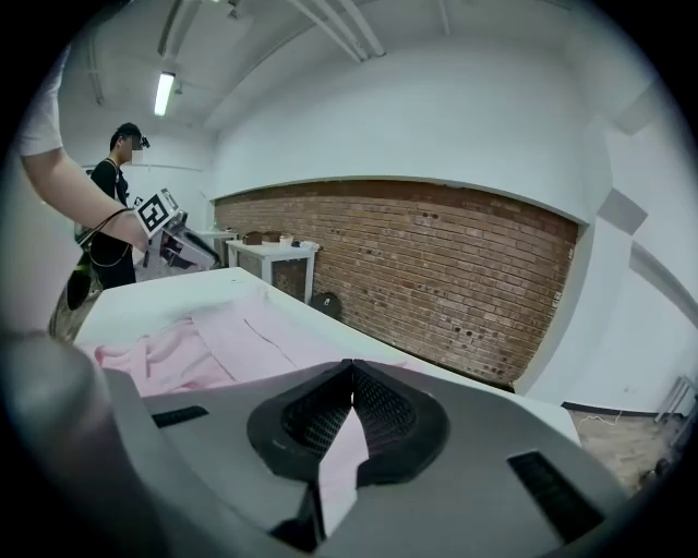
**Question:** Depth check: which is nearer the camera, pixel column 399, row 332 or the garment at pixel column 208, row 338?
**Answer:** the garment at pixel column 208, row 338

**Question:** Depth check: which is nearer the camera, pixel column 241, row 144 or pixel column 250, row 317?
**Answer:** pixel column 250, row 317

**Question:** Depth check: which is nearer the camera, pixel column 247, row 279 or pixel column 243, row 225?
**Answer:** pixel column 247, row 279

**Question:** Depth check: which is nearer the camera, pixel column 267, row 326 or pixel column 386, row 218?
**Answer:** pixel column 267, row 326

